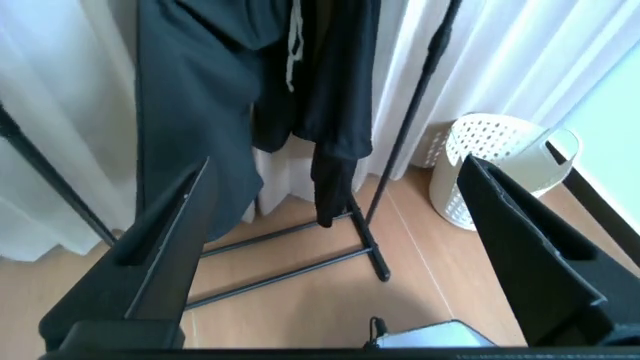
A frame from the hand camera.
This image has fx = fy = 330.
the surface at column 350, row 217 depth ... 1324 mm.
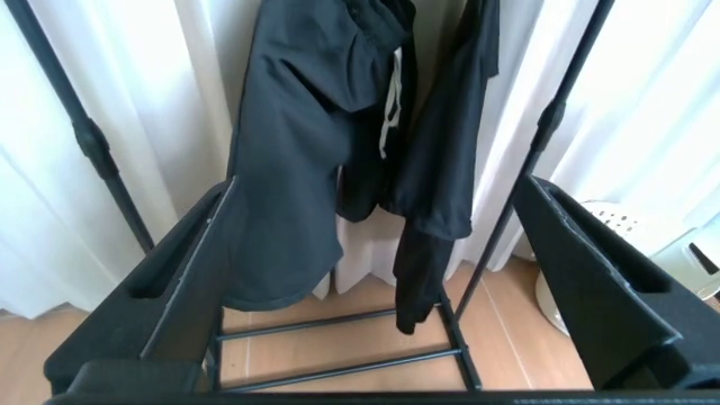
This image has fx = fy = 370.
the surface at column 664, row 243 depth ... 1170 mm.
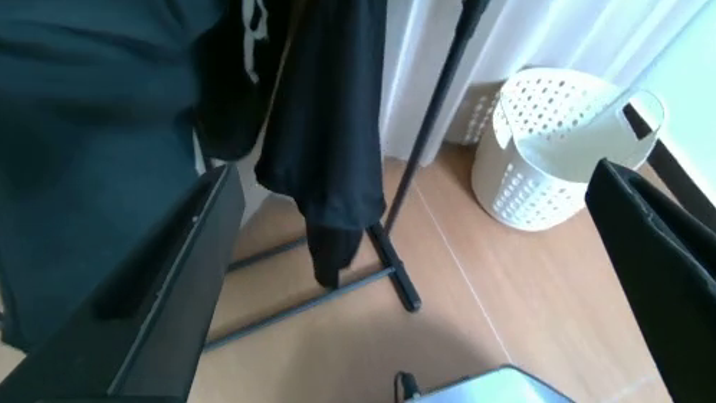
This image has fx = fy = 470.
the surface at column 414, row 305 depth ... 1196 mm.
